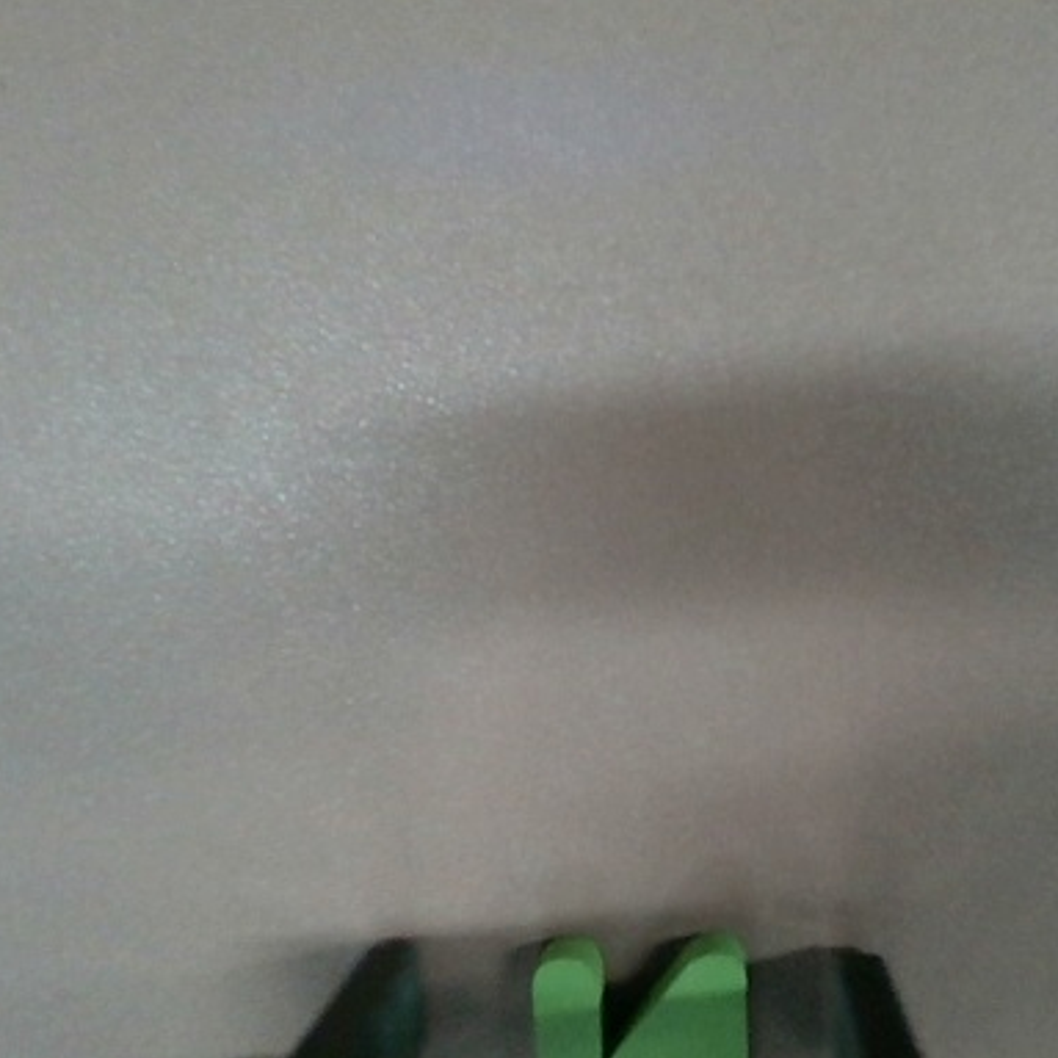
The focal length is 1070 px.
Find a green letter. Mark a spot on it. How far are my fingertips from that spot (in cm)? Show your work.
Where the fingertips would meet: at (623, 1033), depth ~ 16.4 cm
Green letter: at (691, 1028), depth ~ 14.5 cm
Forward = object depth - fingertip depth = 14.5 - 16.4 = -1.9 cm
Right of the fingertips ~ 1.0 cm
Down from the fingertips ~ -0.8 cm
Distance = sqrt(forward**2 + right**2 + down**2) = sqrt((-1.9)**2 + 1.0**2 + (-0.8)**2) = 2.3 cm
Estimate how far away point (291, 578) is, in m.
0.14
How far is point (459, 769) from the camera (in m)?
0.15
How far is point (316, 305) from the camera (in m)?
0.14
